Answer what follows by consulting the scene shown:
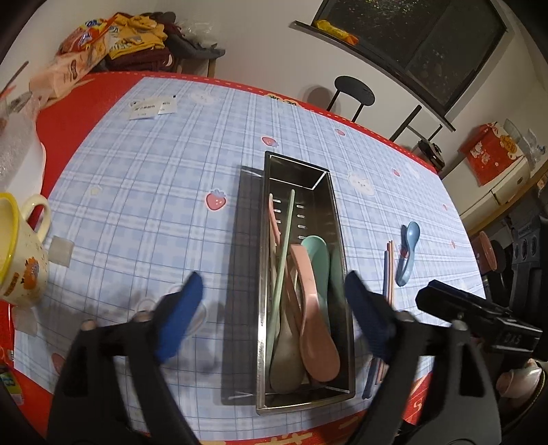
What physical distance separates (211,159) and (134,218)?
0.442 ft

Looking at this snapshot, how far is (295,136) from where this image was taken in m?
0.38

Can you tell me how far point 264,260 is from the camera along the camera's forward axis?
0.18m

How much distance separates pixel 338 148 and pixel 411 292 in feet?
1.05

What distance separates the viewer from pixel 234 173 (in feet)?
0.92

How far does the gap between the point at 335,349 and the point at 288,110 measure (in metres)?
0.46

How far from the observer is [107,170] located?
0.21 meters

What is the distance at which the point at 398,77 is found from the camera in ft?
3.17

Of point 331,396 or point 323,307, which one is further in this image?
point 323,307

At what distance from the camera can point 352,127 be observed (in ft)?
1.72

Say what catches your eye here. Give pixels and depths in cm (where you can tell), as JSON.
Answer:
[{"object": "black stool", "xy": [354, 92], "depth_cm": 93.8}, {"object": "beige spoon", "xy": [286, 363], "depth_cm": 16.6}, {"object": "clear plastic container", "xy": [17, 143]}, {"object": "steel utensil tray", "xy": [294, 174], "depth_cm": 29.1}, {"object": "pink spoon", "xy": [315, 325], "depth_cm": 17.9}, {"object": "yellow-rimmed mug", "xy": [24, 250]}]

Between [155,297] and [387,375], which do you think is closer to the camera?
[387,375]

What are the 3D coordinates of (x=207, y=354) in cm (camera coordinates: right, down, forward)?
(-6.1, 12.3, 15.7)

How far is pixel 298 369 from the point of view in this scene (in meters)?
0.17

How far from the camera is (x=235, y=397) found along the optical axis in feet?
0.46

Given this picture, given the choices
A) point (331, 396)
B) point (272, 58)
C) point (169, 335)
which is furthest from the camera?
point (272, 58)

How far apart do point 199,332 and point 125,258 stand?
0.10 metres

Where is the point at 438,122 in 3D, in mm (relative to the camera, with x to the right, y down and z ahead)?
(1348, -804, 1201)
